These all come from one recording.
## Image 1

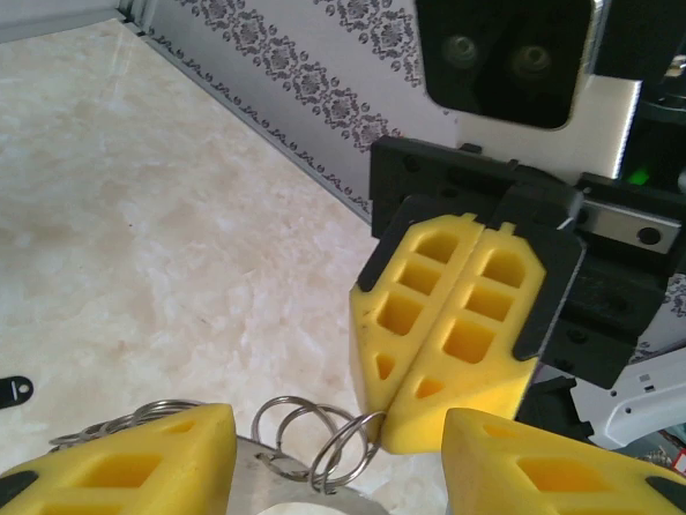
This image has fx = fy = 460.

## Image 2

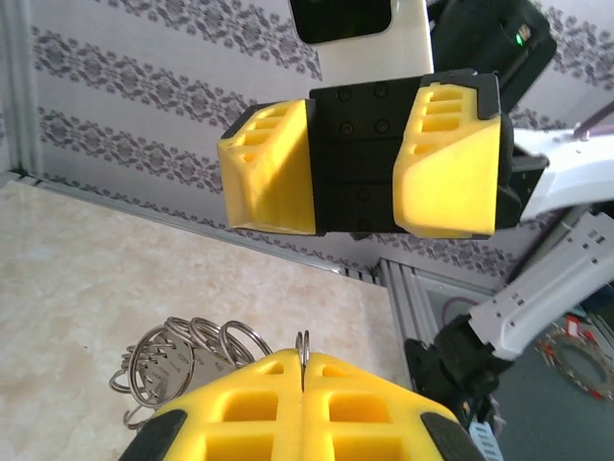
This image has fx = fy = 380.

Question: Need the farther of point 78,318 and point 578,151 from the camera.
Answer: point 78,318

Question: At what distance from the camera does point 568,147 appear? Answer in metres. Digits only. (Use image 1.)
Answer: 0.136

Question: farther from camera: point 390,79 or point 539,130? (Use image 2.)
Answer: point 539,130

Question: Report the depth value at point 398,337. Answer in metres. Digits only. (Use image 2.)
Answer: 0.643

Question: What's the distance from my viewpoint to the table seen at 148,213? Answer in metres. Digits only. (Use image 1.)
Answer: 0.487

